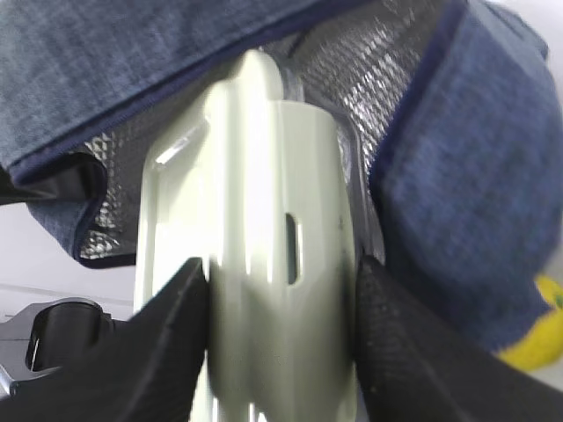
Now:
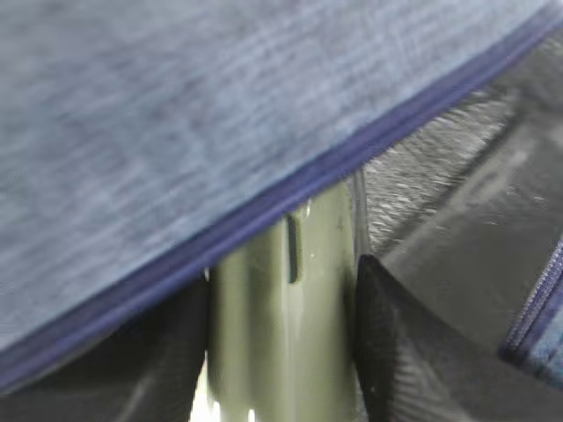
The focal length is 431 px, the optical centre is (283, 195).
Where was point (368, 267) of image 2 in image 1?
on the gripper
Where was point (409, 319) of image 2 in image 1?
on the gripper
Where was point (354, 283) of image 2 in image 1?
on the gripper
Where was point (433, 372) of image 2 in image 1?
on the gripper
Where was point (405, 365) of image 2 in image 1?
on the gripper
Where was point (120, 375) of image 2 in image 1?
on the gripper
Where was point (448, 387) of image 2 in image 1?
on the gripper
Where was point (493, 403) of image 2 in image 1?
on the gripper
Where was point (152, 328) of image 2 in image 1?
on the gripper
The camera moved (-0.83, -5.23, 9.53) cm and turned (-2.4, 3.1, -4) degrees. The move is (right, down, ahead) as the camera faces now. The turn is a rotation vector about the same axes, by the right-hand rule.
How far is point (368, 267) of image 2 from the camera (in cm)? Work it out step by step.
In image 1: it moves with the camera, so can't triangulate
Depth by eye ≈ 10.9 cm
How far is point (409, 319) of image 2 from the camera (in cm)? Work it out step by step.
In image 1: it moves with the camera, so can't triangulate
Depth by eye ≈ 8.6 cm
